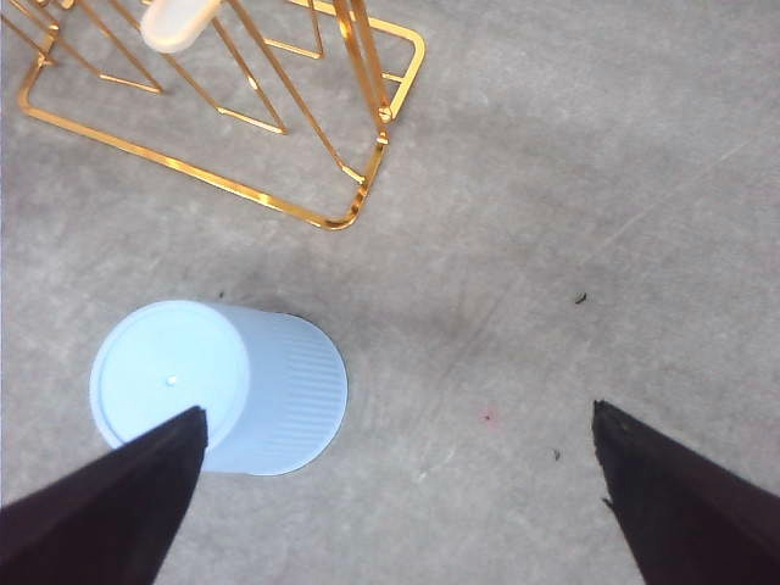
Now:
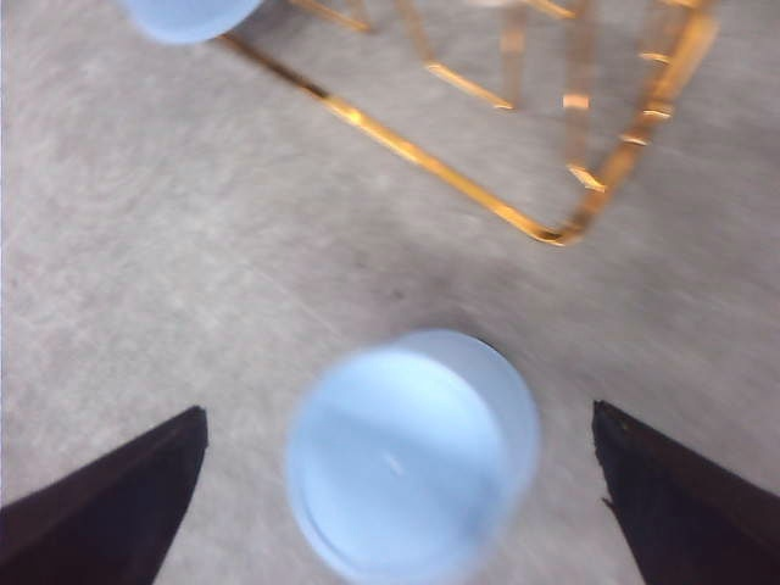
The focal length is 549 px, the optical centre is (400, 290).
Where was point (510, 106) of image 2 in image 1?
[283, 131]
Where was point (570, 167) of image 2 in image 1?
[339, 169]
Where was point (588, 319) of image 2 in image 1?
[370, 280]
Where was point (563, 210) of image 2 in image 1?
[339, 202]
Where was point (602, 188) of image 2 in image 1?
[363, 180]
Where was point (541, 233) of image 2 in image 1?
[325, 222]
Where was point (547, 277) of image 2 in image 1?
[335, 254]
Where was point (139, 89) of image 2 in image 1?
out of view
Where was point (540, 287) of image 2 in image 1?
[331, 263]
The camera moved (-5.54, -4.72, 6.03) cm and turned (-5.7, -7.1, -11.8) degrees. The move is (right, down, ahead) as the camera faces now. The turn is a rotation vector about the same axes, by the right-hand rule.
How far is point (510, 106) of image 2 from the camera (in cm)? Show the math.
In image 1: (283, 131)
Lens distortion: small
Corrected for the turn = (283, 131) rotated by (5.7, 7.1, 11.8) degrees = (390, 59)
Disparity in x = 390 − 510 = -120 px
Pixels from centre = 390 − 400 = -10 px
Depth = (focal length × move right − pixels from centre × move ahead) ÷ disparity = (549 × (-5.54) − (-10) × 6.03) ÷ (-120) = (-3041.46 − (-60.3)) ÷ (-120) = -2981.16 ÷ (-120) = 24.8 cm
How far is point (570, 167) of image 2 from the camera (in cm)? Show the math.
In image 1: (339, 169)
Lens distortion: small
Corrected for the turn = (339, 169) rotated by (5.7, 7.1, 11.8) degrees = (438, 108)
Disparity in x = 438 − 570 = -132 px
Pixels from centre = 438 − 400 = 38 px
Depth = (focal length × move right − pixels from centre × move ahead) ÷ disparity = (549 × (-5.54) − 38 × 6.03) ÷ (-132) = (-3041.46 − 229.14) ÷ (-132) = -3270.6 ÷ (-132) = 24.8 cm
